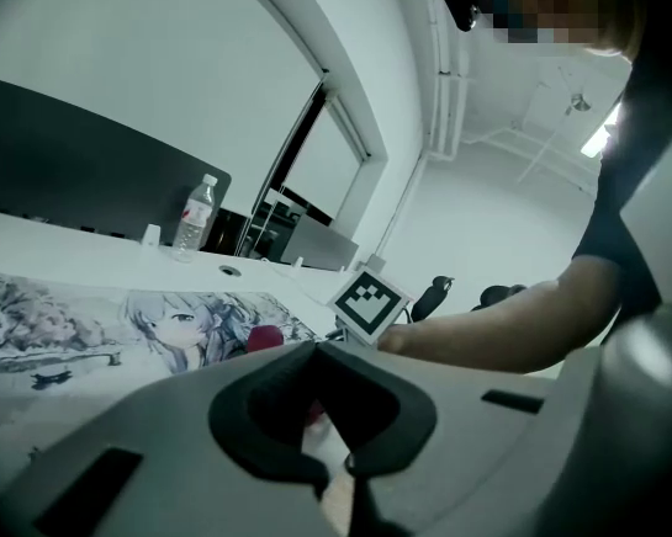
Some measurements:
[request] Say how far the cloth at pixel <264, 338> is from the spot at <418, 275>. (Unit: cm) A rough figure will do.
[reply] 255
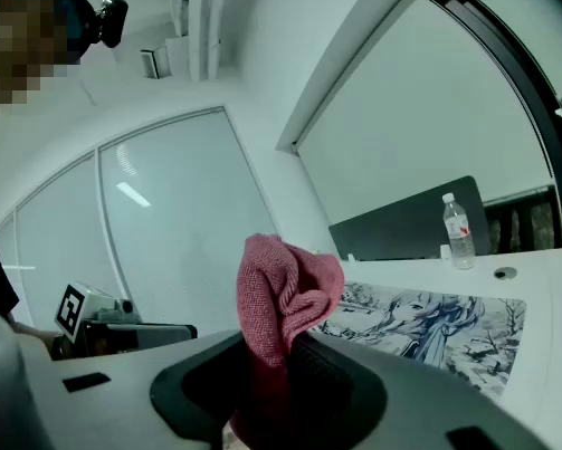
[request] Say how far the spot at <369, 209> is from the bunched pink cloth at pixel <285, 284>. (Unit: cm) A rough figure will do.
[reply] 102
